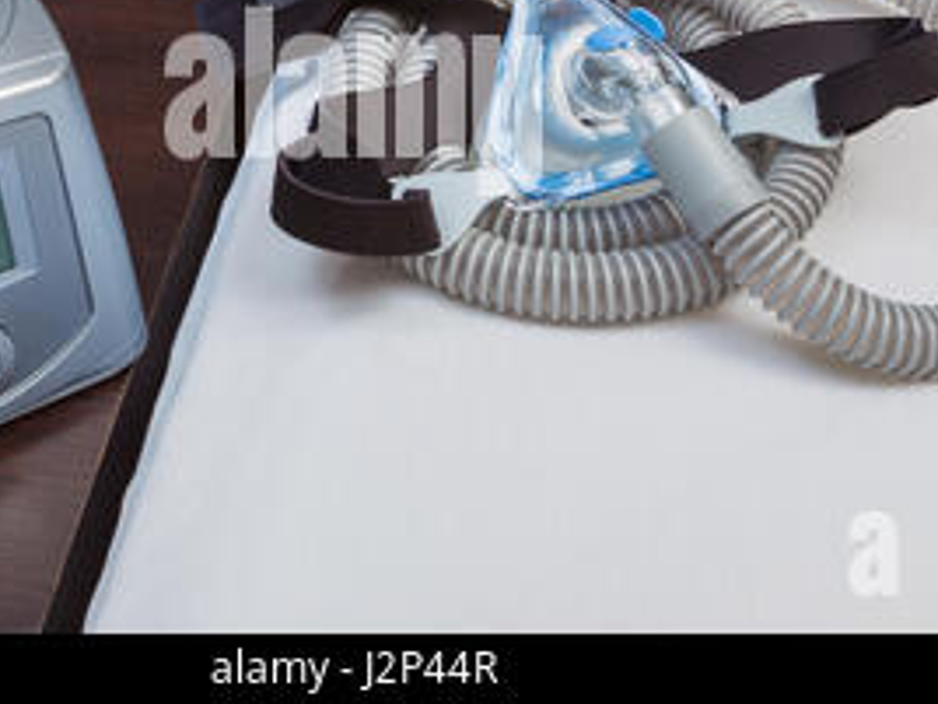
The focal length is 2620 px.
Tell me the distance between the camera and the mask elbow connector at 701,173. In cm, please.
Roughly 100.0 cm.
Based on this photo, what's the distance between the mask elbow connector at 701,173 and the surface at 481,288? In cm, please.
I get 10.6 cm.
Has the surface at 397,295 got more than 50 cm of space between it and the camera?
yes
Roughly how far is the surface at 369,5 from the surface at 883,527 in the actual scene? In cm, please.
That's roughly 32.4 cm.
